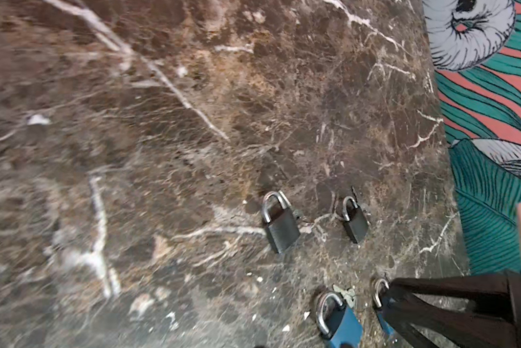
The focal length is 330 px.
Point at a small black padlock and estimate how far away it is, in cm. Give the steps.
Pixel: (283, 231)
Edge pixels: (271, 192), (288, 247)
Span in the image = √((288 − 271)² + (247 − 192)²) = 58 px
Real span ≈ 5.1 cm
Depth = focal length × real span ÷ span in the image = 330 × 5.1 ÷ 58 = 29.0 cm
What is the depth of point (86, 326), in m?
0.195
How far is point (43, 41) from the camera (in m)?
0.195
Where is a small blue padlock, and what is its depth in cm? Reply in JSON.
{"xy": [338, 325], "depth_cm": 33.5}
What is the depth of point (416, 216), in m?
0.523
